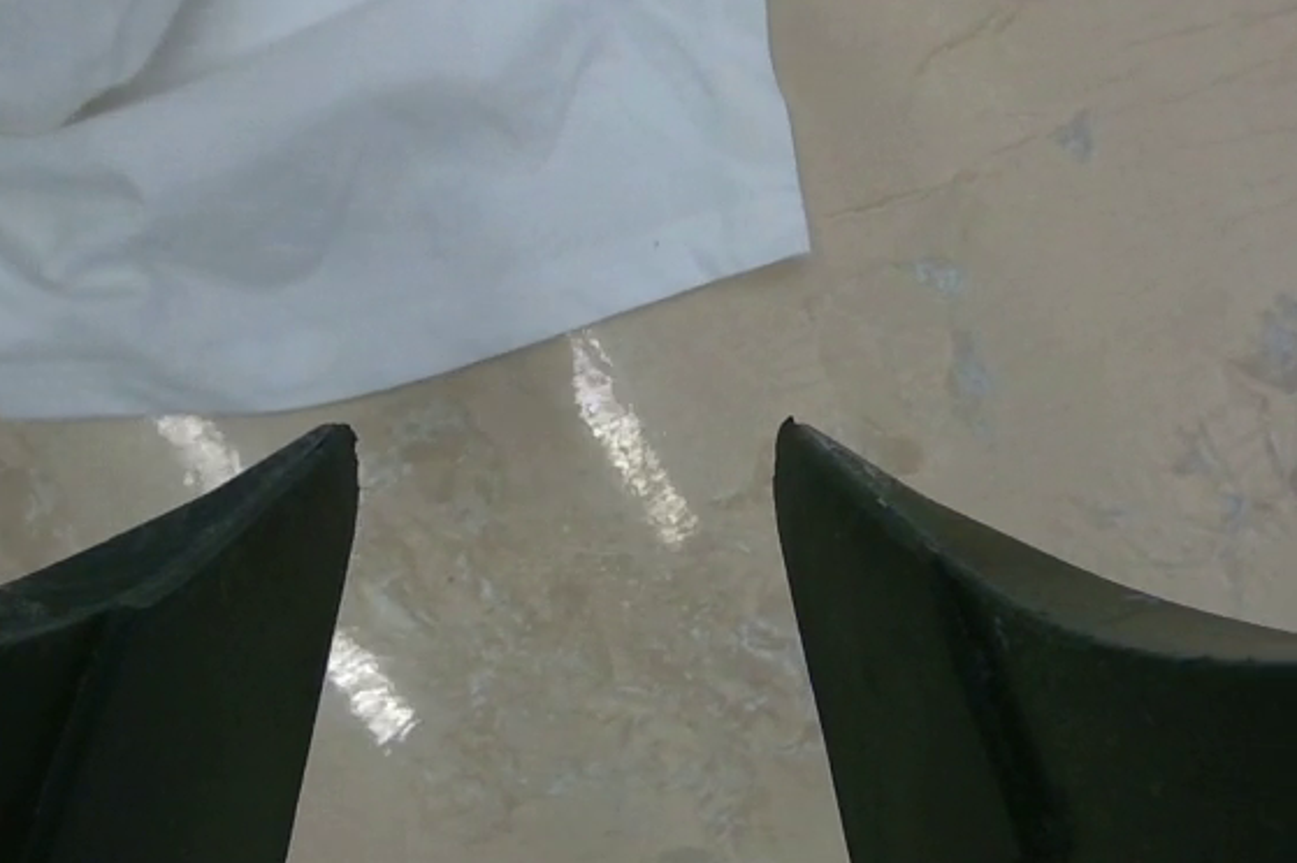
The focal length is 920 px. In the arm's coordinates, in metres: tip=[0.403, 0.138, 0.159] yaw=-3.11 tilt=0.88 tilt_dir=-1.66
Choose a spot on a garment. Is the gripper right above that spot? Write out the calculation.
Garment: pixel (325, 158)
Where the gripper would land: (503, 389)
Gap right in the image ≈ -0.053 m
Gap up in the image ≈ 0.069 m
Image right, in the arm's axes = (cos(yaw), sin(yaw)) = (cos(-3.11), sin(-3.11)) = (-1.000, -0.032)
Image up, in the arm's axes = (-sin(yaw), cos(yaw)) = (0.032, -1.000)
Move = gap right · image right + gap up · image up = -0.053 · (-1.000, -0.032) + 0.069 · (0.032, -1.000) = (0.055, -0.067) m
Goal = tip + move = (0.403, 0.138) + (0.055, -0.067) = (0.458, 0.071) m
Length of the move = √(0.055² + (-0.067)²) = 0.087 m
Lined up (within 0.02 m)? 0.087 ≥ 0.02, so no
